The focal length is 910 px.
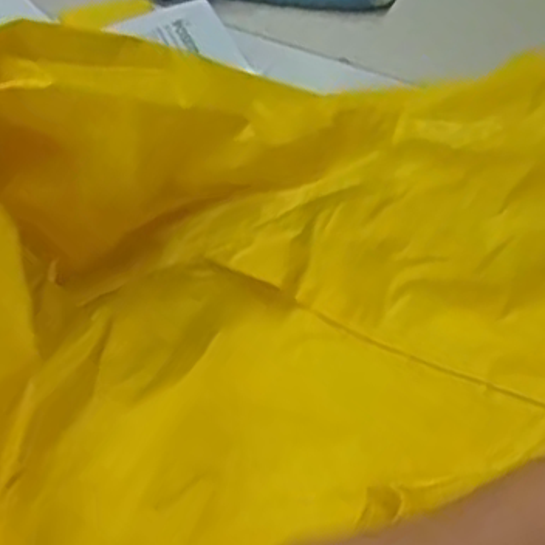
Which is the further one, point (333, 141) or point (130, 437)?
point (333, 141)

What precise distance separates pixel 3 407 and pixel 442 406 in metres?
0.284

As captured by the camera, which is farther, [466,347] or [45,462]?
[466,347]

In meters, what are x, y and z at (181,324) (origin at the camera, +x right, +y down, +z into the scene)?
(-0.053, 0.030, 0.532)

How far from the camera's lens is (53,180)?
0.484m

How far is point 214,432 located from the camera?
0.515m

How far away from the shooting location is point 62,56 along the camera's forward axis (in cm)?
46.6

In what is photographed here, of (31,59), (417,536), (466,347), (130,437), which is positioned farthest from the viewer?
(466,347)

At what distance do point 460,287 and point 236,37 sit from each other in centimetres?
26.8

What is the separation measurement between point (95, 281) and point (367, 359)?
0.165m

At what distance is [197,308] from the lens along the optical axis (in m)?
0.536

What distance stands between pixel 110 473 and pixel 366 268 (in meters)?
0.192

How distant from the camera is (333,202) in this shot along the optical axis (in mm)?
562

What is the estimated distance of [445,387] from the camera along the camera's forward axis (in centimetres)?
54.3

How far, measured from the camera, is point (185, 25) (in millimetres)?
685

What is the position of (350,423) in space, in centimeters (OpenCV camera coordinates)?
(4.3, 8.3, 52.5)

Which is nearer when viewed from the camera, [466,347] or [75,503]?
[75,503]

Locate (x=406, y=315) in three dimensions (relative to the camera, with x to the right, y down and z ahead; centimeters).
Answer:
(8.0, 2.5, 55.8)

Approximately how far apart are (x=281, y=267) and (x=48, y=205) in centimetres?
14.4

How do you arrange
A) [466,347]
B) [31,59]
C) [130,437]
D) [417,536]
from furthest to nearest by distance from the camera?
[466,347] → [130,437] → [31,59] → [417,536]

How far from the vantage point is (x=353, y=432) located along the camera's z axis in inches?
20.60

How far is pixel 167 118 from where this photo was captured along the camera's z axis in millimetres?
495

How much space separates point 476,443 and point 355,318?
0.316 ft
